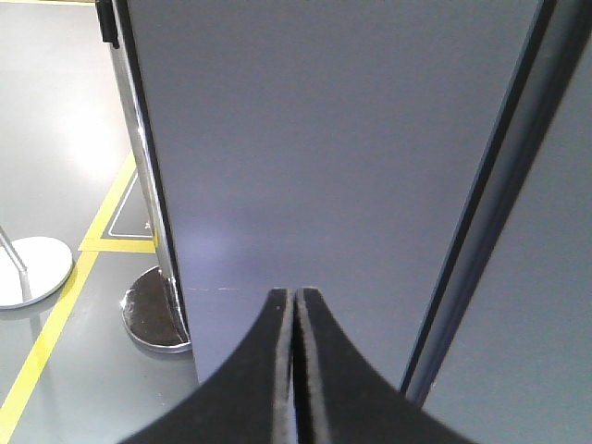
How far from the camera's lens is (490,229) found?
0.568 meters

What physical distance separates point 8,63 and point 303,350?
10.257 feet

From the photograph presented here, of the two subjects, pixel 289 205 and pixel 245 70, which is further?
pixel 289 205

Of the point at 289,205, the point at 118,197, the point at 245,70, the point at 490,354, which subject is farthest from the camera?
the point at 118,197

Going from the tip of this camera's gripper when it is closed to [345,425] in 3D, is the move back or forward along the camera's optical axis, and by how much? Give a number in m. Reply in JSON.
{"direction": "back", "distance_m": 0.059}

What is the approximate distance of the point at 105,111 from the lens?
218.1 centimetres

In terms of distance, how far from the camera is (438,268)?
23.95 inches

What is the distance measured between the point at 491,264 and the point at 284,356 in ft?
1.877

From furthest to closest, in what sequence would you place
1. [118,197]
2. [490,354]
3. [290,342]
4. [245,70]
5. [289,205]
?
[118,197] > [490,354] > [289,205] > [245,70] > [290,342]

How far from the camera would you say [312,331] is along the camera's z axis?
0.092 metres

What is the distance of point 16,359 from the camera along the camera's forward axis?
1131 millimetres

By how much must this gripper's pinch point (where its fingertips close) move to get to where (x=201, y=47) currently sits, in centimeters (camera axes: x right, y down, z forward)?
(-8.8, -17.8, 30.5)

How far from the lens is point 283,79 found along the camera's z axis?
1.454 feet

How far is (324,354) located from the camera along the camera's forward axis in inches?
3.29

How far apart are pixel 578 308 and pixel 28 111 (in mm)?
2340

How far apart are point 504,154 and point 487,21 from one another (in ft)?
0.537

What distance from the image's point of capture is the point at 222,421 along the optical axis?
6.2 cm

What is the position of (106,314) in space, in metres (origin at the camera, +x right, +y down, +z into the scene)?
(-0.511, 0.295, 1.239)

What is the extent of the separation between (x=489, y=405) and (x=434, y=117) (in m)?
0.611

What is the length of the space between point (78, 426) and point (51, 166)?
1.147m

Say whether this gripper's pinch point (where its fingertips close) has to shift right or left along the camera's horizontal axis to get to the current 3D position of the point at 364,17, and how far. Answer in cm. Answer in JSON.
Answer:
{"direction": "right", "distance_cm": 6.2}

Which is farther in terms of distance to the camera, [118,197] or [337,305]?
[118,197]

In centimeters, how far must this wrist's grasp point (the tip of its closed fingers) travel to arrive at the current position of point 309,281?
51.5

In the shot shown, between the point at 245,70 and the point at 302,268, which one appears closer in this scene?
the point at 245,70

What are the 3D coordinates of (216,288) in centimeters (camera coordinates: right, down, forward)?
(-11.0, 11.5, 64.0)

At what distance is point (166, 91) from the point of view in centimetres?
45.2

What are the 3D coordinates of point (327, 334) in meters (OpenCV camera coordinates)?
(0.007, 0.026, 0.092)
